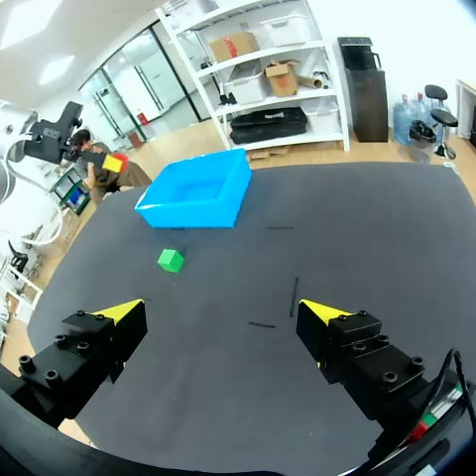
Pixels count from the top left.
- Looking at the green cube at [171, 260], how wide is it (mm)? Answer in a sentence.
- Side to side, the width of the green cube at [171, 260] is about 46 mm.
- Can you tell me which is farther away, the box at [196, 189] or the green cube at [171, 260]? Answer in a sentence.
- Measured from the camera, the farther of the box at [196, 189] and the green cube at [171, 260] is the box.
